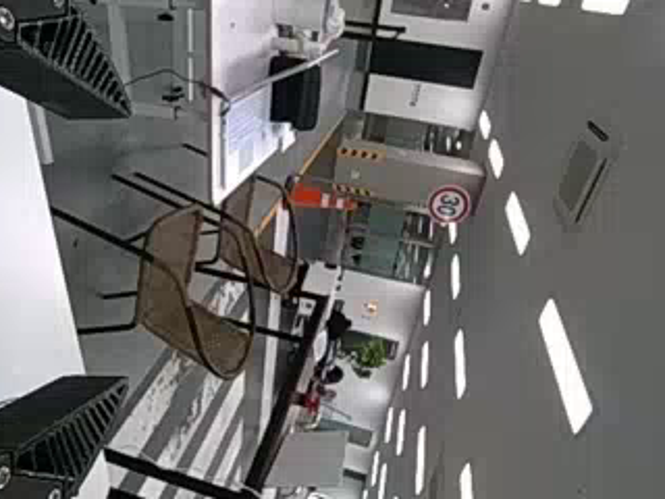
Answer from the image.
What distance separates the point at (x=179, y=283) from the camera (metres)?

approximately 1.347 m

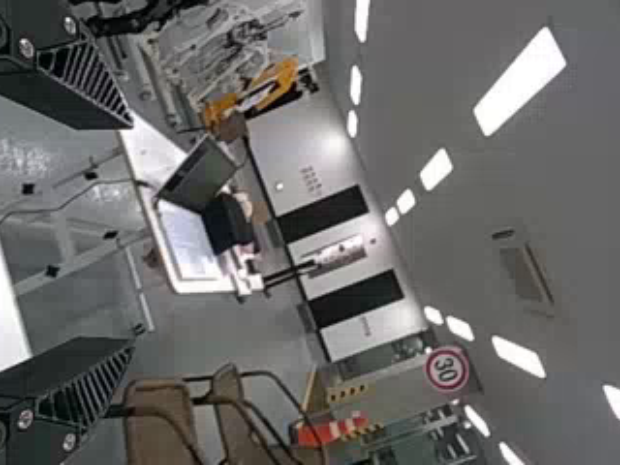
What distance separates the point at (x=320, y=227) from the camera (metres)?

approximately 10.010 m

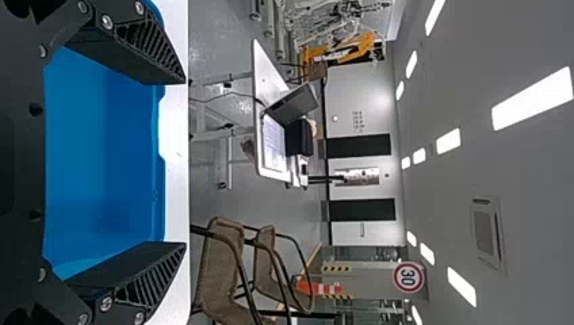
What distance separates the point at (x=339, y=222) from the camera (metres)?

approximately 9.631 m

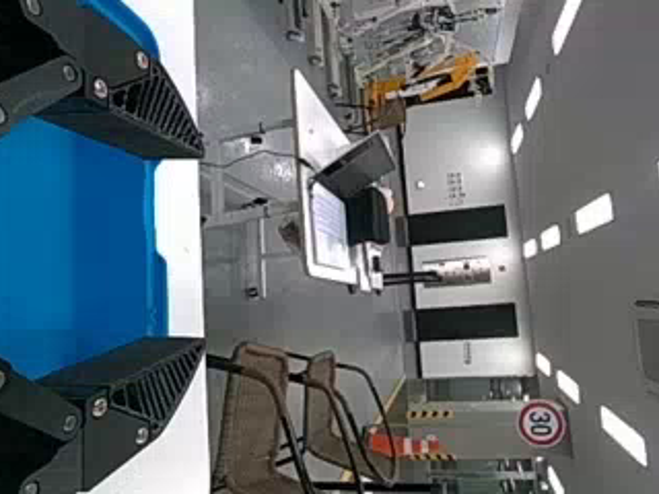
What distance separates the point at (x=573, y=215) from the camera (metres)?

approximately 5.668 m

